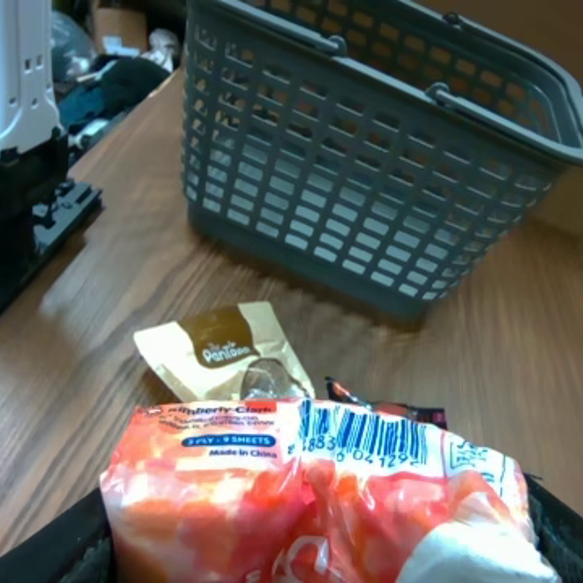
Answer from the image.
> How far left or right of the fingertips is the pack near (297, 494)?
Left: 0.4 cm.
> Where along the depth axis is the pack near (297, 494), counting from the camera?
Roughly 7.7 cm.
